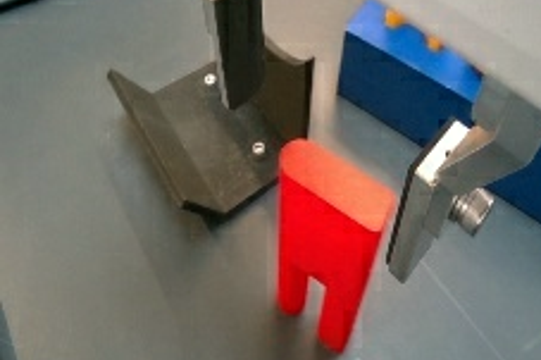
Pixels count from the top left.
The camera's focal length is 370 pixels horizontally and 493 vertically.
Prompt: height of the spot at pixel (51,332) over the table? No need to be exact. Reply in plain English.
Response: Measured up from the table, the spot at pixel (51,332) is at 0.00 meters.

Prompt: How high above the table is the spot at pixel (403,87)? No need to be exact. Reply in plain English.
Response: The spot at pixel (403,87) is 0.03 meters above the table.

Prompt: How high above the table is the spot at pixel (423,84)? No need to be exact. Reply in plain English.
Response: Measured up from the table, the spot at pixel (423,84) is at 0.04 meters.

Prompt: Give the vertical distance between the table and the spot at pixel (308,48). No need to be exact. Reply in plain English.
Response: Measured up from the table, the spot at pixel (308,48) is at 0.00 meters.

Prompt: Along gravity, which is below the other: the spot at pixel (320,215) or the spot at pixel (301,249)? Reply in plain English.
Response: The one that's lower is the spot at pixel (301,249).

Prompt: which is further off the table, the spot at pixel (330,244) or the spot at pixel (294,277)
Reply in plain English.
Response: The one that's higher is the spot at pixel (330,244).

